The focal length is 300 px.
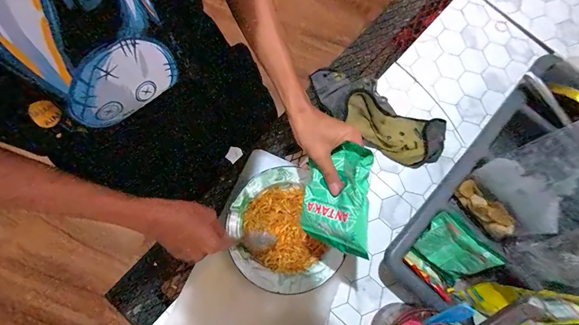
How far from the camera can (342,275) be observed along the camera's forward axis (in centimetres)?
55.0

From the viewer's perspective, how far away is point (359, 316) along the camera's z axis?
539 mm

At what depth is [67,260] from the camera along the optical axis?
49.53 inches

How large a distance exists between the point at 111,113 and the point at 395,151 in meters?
0.48

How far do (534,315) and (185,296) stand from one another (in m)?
0.57

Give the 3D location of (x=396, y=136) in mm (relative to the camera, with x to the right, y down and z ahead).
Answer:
(203, -50, 571)

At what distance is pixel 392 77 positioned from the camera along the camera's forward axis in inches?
25.33

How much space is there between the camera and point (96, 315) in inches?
49.03

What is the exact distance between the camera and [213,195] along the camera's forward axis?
570mm

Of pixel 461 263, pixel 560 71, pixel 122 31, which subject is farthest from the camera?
pixel 560 71

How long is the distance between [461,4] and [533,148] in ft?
1.37

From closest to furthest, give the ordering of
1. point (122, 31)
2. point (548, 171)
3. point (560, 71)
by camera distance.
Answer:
point (122, 31), point (548, 171), point (560, 71)

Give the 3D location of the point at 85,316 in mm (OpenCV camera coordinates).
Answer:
(-831, 625, 1221)

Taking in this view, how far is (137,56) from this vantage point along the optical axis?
0.956 feet

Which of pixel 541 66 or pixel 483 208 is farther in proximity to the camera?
pixel 541 66

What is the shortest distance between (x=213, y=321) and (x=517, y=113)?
64.9cm

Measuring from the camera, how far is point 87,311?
48.95 inches

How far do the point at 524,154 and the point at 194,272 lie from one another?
1.929 ft

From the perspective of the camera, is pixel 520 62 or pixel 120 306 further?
pixel 520 62

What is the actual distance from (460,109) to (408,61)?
0.496 ft

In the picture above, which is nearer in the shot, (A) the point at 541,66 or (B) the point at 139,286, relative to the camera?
(B) the point at 139,286

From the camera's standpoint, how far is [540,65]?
600 millimetres

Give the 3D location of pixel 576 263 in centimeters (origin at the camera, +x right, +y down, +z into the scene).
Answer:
(45.0, 16.0, 47.1)
